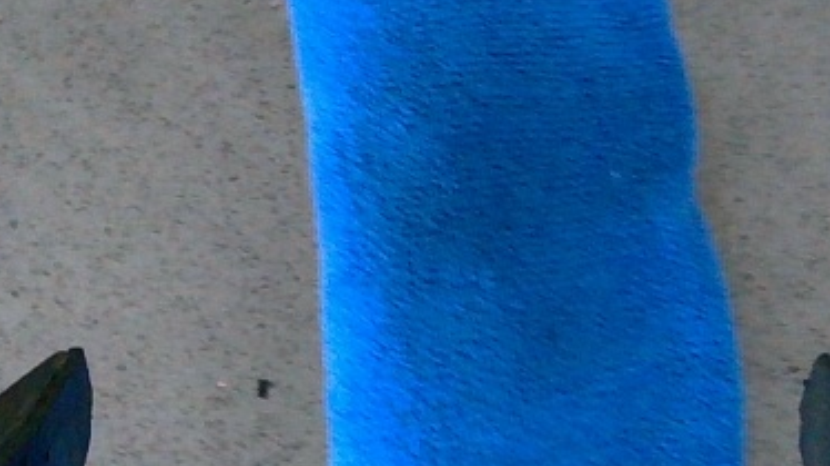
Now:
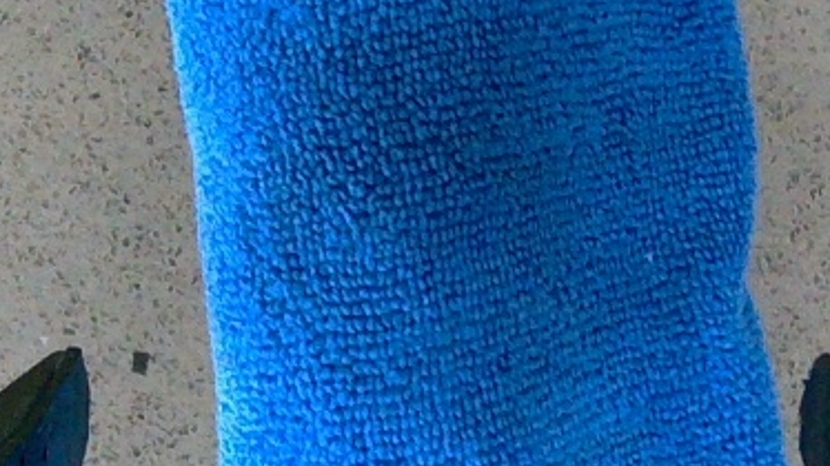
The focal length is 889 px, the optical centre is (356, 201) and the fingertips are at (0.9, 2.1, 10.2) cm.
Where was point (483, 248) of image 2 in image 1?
[490, 151]
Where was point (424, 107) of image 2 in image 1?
[449, 64]
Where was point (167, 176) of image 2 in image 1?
[288, 238]
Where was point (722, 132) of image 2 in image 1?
[663, 95]
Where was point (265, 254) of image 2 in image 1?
[349, 155]
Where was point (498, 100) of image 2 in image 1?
[497, 63]
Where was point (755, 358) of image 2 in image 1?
[698, 242]
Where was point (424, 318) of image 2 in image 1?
[453, 189]
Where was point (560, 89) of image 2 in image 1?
[541, 62]
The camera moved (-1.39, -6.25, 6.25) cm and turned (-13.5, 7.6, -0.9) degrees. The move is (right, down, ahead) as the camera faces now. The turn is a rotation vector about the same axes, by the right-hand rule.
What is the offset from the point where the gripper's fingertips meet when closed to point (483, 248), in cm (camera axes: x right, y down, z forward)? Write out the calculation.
Same point in image 1: (490, 151)
Lens distortion: small
Without the rotation = (490, 151) rotated by (13.5, -7.6, 0.9) degrees = (376, -63)
Parallax in y = -63 - 248 = -311 px
Pixels from centre = -63 - 201 = -264 px
Depth = (focal length · move down - pixels from centre · move ahead) / parallax = (889 · (-6.25) - (-264) · 6.25) / (-311) = (-5556.25 - (-1650)) / (-311) = -3906.25 / (-311) = 12.6 cm
Right of the camera = (x - centre x) · depth / focal length = (483 - 356) · 12.6 / 889 = 1.8 cm
Down from the camera = (y - centre y) · depth / focal length = (248 - 201) · 12.6 / 889 = 0.7 cm
From the fingertips = (right, down, depth) - fingertips = (1.8, 0.7, 12.6) - (0.9, 2.1, 10.2) = (0.9, -1.4, 2.4) cm
Would the fingertips close on that exact spot? no
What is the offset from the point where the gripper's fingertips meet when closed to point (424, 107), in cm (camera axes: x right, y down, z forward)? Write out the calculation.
Same point in image 1: (449, 64)
Lens distortion: small
Without the rotation = (449, 64) rotated by (13.5, -7.6, 0.9) degrees = (336, -161)
Parallax in y = -161 - 107 = -268 px
Pixels from centre = -161 - 201 = -362 px
Depth = (focal length · move down - pixels from centre · move ahead) / parallax = (889 · (-6.25) - (-362) · 6.25) / (-268) = (-5556.25 - (-2262.5)) / (-268) = -3293.75 / (-268) = 12.3 cm
Right of the camera = (x - centre x) · depth / focal length = (424 - 356) · 12.3 / 889 = 0.9 cm
Down from the camera = (y - centre y) · depth / focal length = (107 - 201) · 12.3 / 889 = -1.3 cm
From the fingertips = (right, down, depth) - fingertips = (0.9, -1.3, 12.3) - (0.9, 2.1, 10.2) = (0.0, -3.4, 2.1) cm
Would the fingertips close on that exact spot? no
